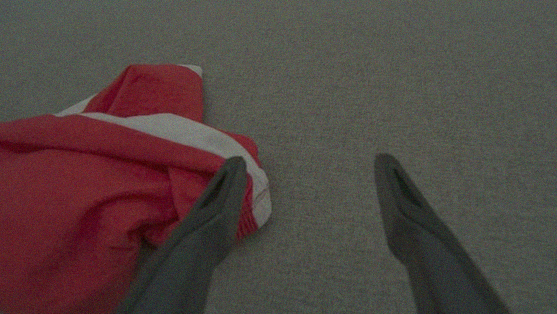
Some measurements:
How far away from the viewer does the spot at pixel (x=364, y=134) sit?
0.201 m.
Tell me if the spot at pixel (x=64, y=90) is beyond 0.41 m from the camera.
No.
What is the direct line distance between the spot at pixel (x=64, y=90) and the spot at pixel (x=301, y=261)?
0.275 m.
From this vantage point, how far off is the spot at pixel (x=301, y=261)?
0.161 m.
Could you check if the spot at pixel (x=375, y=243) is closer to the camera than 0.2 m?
Yes.
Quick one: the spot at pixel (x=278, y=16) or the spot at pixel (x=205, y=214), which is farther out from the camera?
The spot at pixel (x=278, y=16).
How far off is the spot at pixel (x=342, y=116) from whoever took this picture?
0.214 m.
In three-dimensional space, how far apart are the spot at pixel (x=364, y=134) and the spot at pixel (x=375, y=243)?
0.070 m.
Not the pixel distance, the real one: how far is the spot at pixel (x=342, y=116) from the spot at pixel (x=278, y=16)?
0.173 m.
